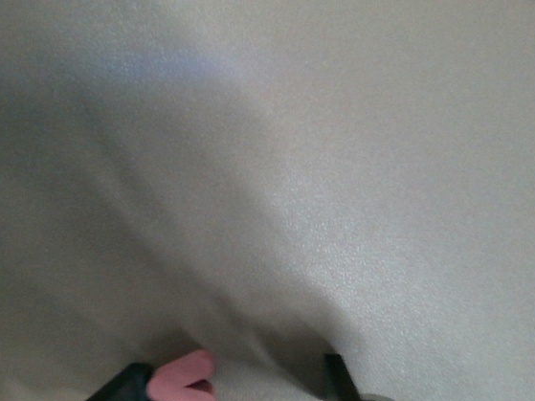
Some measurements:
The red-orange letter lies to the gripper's left.
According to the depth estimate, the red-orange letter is 0.140 m from the camera.
